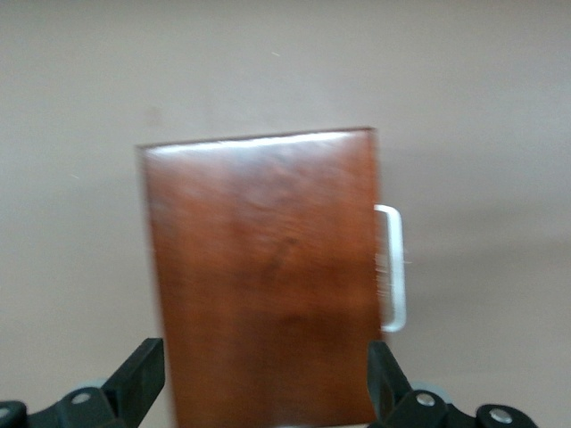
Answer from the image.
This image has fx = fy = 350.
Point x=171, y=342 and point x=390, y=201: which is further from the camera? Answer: point x=390, y=201
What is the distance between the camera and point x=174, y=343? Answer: 39.3 cm
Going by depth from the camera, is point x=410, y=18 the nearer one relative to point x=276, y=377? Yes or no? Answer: no
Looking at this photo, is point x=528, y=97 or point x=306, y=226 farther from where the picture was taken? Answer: point x=528, y=97
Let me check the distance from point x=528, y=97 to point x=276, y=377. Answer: 59.2 cm
